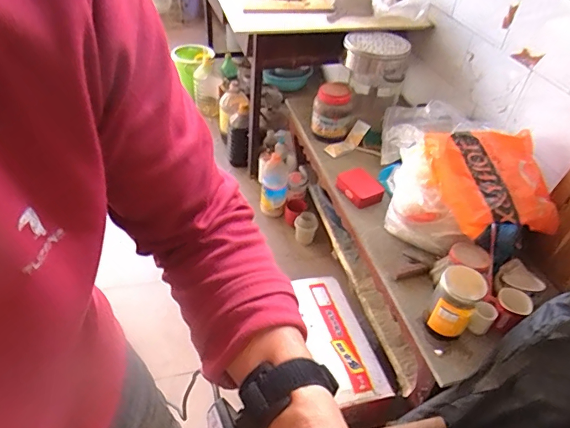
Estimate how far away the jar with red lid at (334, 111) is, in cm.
163.1
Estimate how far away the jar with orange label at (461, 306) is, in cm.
98.6
